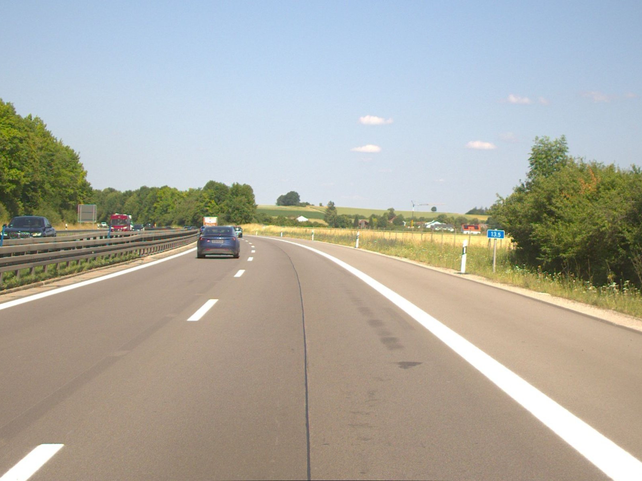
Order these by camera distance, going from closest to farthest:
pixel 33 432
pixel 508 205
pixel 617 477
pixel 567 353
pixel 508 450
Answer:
pixel 617 477, pixel 508 450, pixel 33 432, pixel 567 353, pixel 508 205

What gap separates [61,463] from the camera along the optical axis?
8.63 m

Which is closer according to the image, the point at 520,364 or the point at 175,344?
the point at 520,364

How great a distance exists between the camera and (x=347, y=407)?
1130cm

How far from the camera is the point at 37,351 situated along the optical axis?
15.9 meters

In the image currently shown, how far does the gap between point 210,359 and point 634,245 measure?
19532 mm

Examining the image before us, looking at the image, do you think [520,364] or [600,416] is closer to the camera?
[600,416]

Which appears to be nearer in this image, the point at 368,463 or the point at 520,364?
the point at 368,463

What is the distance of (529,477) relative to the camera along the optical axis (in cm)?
829

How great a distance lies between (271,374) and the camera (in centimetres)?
1369

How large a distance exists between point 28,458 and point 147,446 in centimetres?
88

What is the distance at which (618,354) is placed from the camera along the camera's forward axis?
1603 centimetres

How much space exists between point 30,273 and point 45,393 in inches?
823

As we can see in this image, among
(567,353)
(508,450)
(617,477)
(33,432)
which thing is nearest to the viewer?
(617,477)

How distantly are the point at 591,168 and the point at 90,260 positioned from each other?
15834 millimetres

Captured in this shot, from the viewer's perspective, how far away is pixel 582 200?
128 ft

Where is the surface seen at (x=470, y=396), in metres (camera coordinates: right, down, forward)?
(1.32, 1.37, 12.14)

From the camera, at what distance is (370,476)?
324 inches

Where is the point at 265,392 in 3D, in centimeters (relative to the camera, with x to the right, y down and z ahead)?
(-50, 136, 1238)

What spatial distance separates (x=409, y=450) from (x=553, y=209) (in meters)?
32.9

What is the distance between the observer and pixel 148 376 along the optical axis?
1348cm

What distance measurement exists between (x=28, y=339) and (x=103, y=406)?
22.1ft

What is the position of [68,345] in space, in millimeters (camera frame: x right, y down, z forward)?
(-3074, 1275, 16755)
